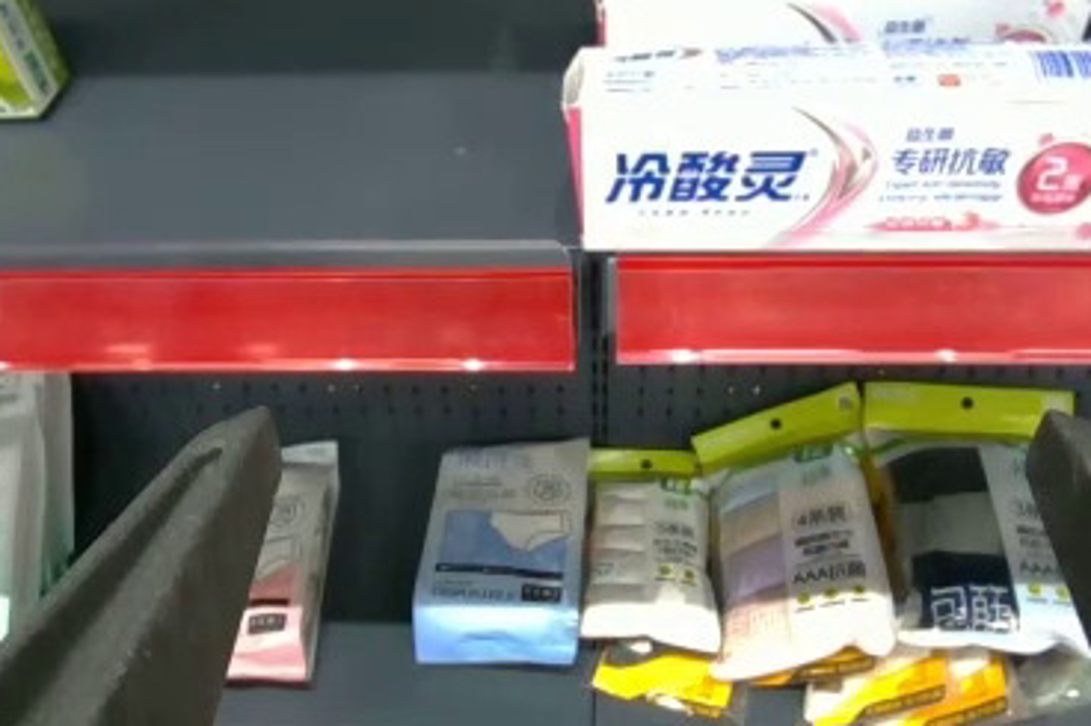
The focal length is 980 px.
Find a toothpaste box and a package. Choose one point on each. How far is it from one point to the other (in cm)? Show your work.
Toothpaste box: pixel (923, 143), depth ≈ 32.2 cm
Package: pixel (496, 588), depth ≈ 71.2 cm
Offset in the image plane ≈ 25.5 cm
Depth offset = 71.2 − 32.2 = 39.0 cm
Straight-line distance = √(offset in the image plane² + depth offset²) = √(25.5² + 39.0²) = 46.6 cm
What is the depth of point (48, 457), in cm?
75.7
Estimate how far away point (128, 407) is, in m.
0.826
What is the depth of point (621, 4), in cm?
36.3
